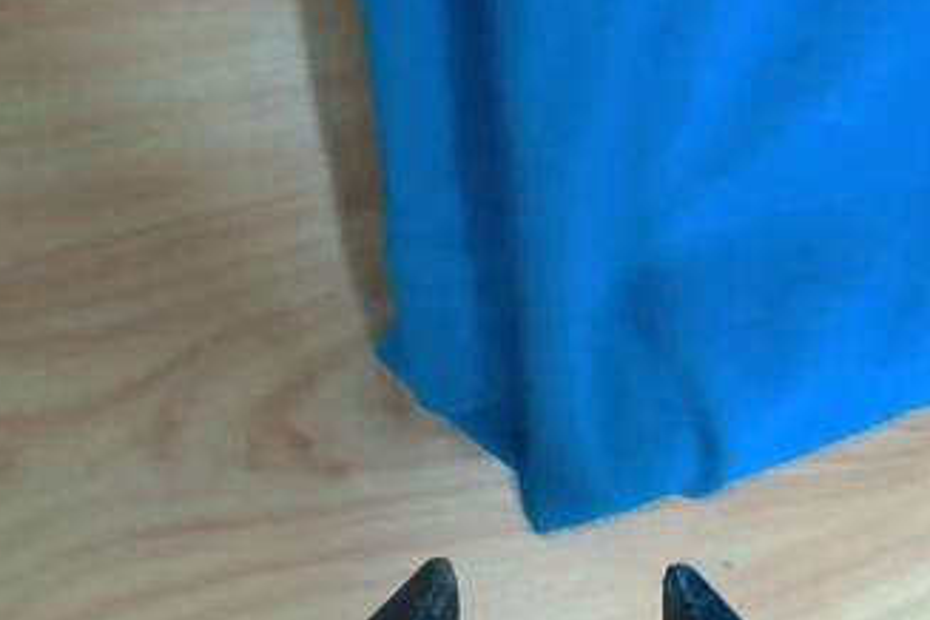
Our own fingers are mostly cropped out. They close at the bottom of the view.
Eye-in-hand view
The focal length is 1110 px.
how much further does the gripper need to advance to be level with the blue cloth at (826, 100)
Options: 0.044 meters | 0.091 meters | 0.021 meters | 0.189 meters
Answer: 0.044 meters
Where's the blue cloth relative to the claw, left or right?
Options: right | left
Answer: right
